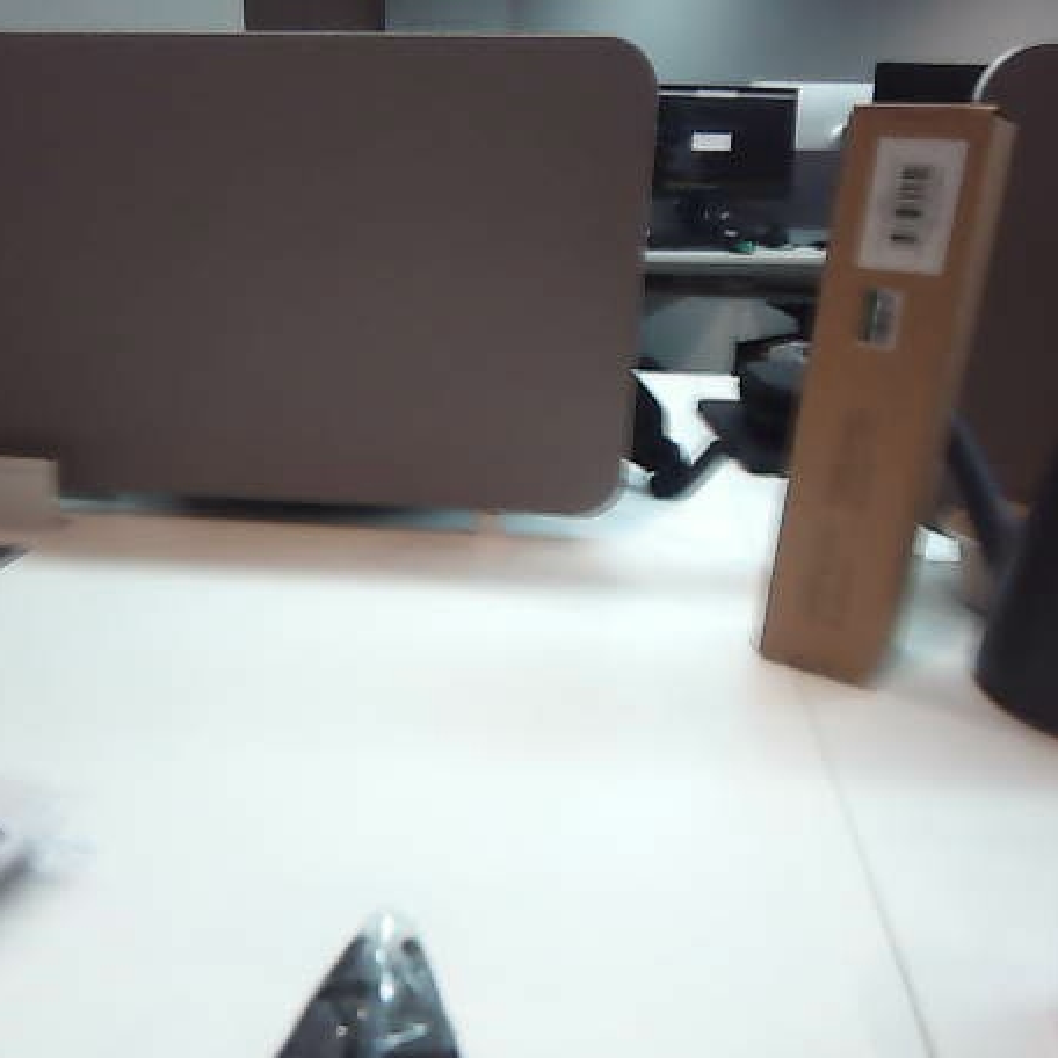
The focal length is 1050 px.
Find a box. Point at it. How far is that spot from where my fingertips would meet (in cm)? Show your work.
Where the fingertips would meet: at (383, 964), depth ≈ 9.6 cm
Box: at (924, 163), depth ≈ 49.0 cm
Forward = object depth - fingertip depth = 49.0 - 9.6 = 39.4 cm
Right of the fingertips ≈ 21.3 cm
Down from the fingertips ≈ -21.7 cm
Straight-line distance = sqrt(forward^2 + right^2 + down^2) = sqrt(39.4^2 + 21.3^2 + (-21.7)^2) = 49.8 cm
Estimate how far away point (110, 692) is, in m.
0.562
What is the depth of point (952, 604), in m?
0.714
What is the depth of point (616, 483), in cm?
78.7
